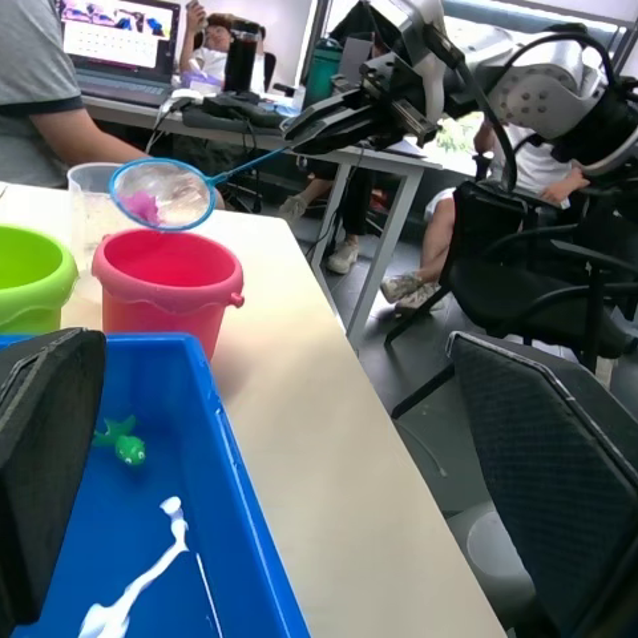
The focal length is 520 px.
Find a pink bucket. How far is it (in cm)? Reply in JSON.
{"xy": [152, 291], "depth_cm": 34.9}
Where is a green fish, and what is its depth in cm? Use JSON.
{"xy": [128, 445], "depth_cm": 31.1}
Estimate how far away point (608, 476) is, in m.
0.061
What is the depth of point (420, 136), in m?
0.379
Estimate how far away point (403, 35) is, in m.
0.335
